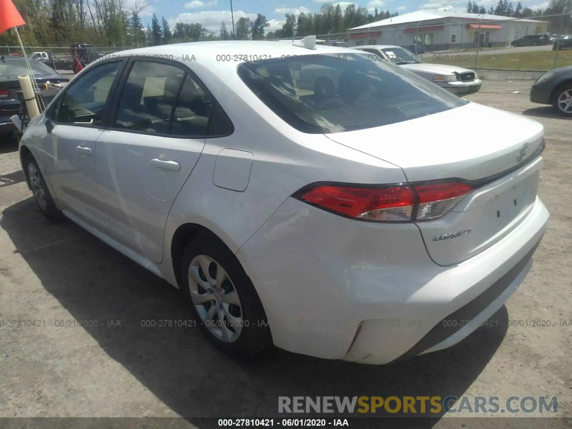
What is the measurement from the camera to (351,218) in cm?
184

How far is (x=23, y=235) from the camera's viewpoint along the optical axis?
455 centimetres

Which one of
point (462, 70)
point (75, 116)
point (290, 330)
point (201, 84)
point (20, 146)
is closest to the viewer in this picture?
point (290, 330)

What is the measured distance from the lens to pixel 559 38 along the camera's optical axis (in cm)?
1589

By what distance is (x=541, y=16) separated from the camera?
579 inches

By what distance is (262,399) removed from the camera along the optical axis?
2.38m

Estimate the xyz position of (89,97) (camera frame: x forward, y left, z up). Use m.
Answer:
(3.73, 1.62, 0.96)

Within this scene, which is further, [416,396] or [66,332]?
[66,332]

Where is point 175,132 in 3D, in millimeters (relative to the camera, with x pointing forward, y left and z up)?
(2678, 652, 484)

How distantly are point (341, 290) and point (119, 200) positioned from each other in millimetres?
1868

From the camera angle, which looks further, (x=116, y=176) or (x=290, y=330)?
(x=116, y=176)

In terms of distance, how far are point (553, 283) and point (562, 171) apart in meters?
3.03

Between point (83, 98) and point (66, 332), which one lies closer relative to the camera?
point (66, 332)

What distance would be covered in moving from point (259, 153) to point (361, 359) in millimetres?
1062

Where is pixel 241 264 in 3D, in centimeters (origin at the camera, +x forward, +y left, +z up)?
(221, 22, -24)

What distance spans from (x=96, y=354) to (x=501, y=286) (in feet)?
7.69

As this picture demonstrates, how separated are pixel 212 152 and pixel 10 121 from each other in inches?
278

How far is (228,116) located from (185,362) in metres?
1.45

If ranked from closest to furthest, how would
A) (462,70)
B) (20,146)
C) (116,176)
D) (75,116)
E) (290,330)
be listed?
(290,330)
(116,176)
(75,116)
(20,146)
(462,70)

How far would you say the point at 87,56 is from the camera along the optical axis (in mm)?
25594

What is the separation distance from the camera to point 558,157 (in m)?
6.29

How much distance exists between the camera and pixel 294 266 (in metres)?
1.99

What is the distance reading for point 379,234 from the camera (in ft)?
6.01
